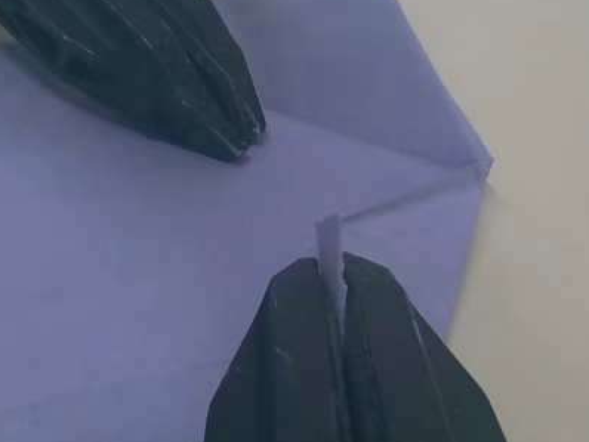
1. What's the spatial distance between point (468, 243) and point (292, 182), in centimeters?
3.8 centimeters
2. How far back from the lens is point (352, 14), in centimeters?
13.8 centimeters
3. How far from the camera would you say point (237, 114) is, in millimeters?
112 millimeters
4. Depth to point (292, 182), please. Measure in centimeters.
12.0 centimeters
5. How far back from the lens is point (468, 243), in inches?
4.6 inches
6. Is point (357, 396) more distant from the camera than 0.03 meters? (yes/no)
Yes
